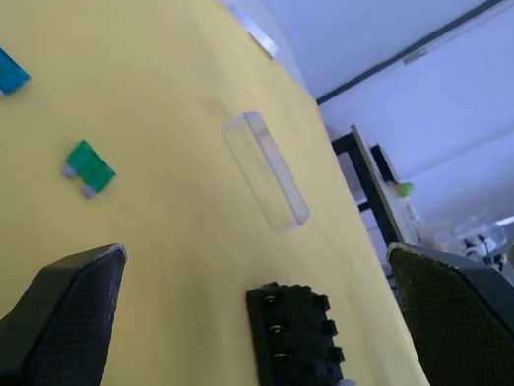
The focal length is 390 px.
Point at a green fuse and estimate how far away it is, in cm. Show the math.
Pixel: (84, 163)
Edges: (71, 153), (103, 187)
Apparent size = √((103 - 71)² + (187 - 153)²) = 47 px
Real size ≈ 1.7 cm
Distance from the camera = focal length × real size / apparent size = 390 × 1.7 / 47 = 14.1 cm
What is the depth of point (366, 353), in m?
0.34
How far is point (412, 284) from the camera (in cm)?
8.7
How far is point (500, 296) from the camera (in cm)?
6.5
